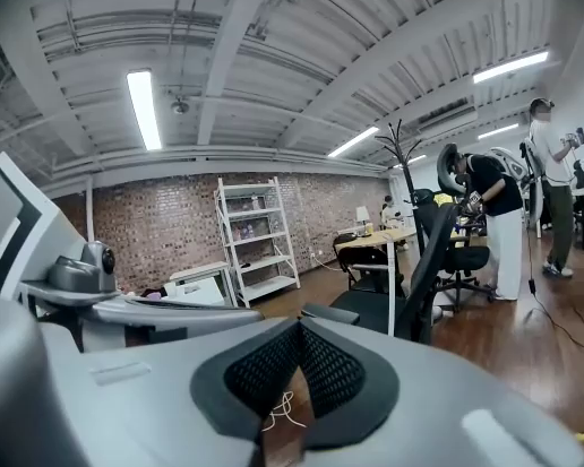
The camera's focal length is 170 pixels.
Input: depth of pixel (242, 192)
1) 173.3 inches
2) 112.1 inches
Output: 2) 112.1 inches
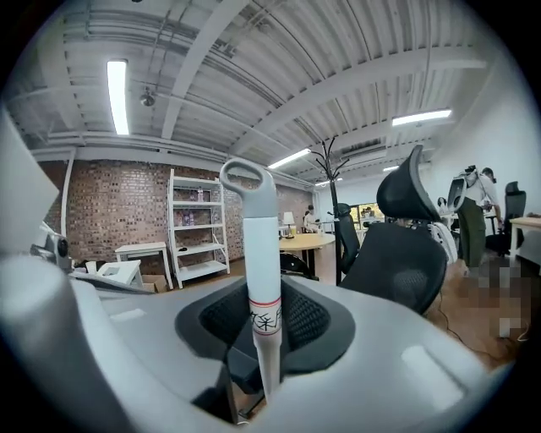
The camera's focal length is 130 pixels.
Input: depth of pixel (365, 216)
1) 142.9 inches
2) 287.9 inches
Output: 1) 142.9 inches
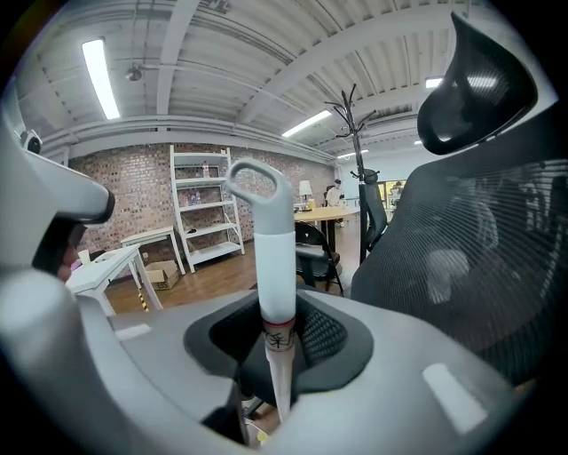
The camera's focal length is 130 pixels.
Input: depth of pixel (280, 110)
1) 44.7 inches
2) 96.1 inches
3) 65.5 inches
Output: 2) 96.1 inches
